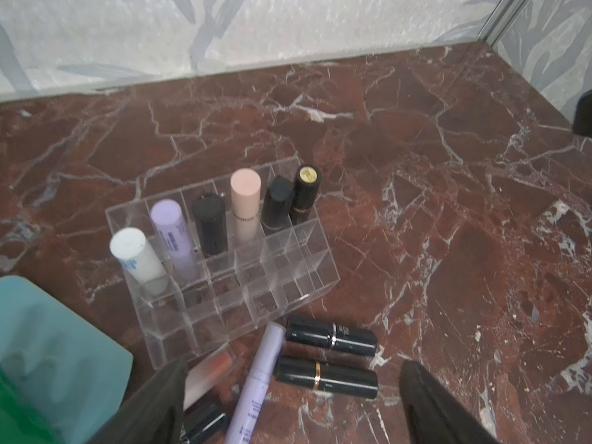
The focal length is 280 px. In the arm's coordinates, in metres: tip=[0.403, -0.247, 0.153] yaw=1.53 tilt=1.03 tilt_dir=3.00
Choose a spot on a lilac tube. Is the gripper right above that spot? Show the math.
Lilac tube: pixel (252, 394)
Where the gripper would land: (261, 390)
Offset right in the image ≈ -0.006 m
Offset up in the image ≈ -0.003 m
Image right, in the arm's axes = (cos(yaw), sin(yaw)) = (cos(1.53), sin(1.53)) = (0.041, 0.999)
Image up, in the arm's axes = (-sin(yaw), cos(yaw)) = (-0.999, 0.041)
Move = offset right * image right + offset up * image up = -0.006 * (0.041, 0.999) + (-0.003) * (-0.999, 0.041) = (0.003, -0.006) m
Goal = tip + move = (0.403, -0.247) + (0.003, -0.006) = (0.406, -0.253) m
Distance to move = sqrt(0.003^2 + (-0.006)^2) = 0.007 m
Lined up (within 0.02 m)? 0.007 < 0.02, so yes
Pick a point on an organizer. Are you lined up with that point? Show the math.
Organizer: pixel (266, 291)
Where the gripper would land: (261, 390)
Offset right in the image ≈ 0.001 m
Offset up in the image ≈ 0.071 m
Image right, in the arm's axes = (cos(yaw), sin(yaw)) = (cos(1.53), sin(1.53)) = (0.041, 0.999)
Image up, in the arm's axes = (-sin(yaw), cos(yaw)) = (-0.999, 0.041)
Move = offset right * image right + offset up * image up = 0.001 * (0.041, 0.999) + 0.071 * (-0.999, 0.041) = (-0.071, 0.004) m
Goal = tip + move = (0.403, -0.247) + (-0.071, 0.004) = (0.332, -0.243) m
Distance to move = sqrt((-0.071)^2 + 0.004^2) = 0.071 m
Lined up (within 0.02 m)? 0.071 >= 0.02, so no
